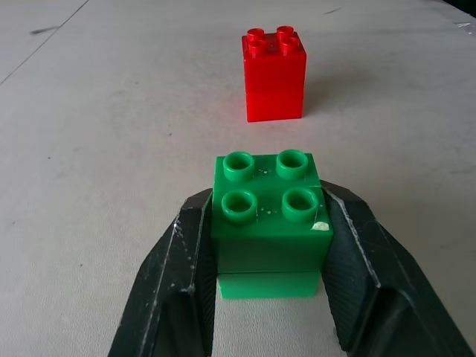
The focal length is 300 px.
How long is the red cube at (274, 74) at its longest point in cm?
Approximately 4.5 cm

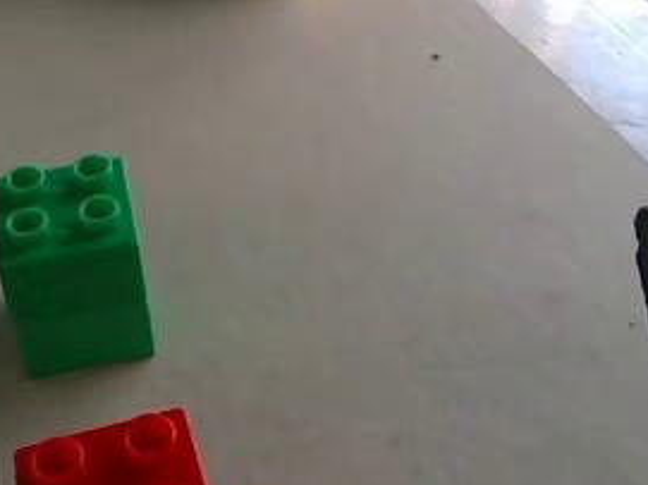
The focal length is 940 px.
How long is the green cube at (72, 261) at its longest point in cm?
Approximately 4.8 cm

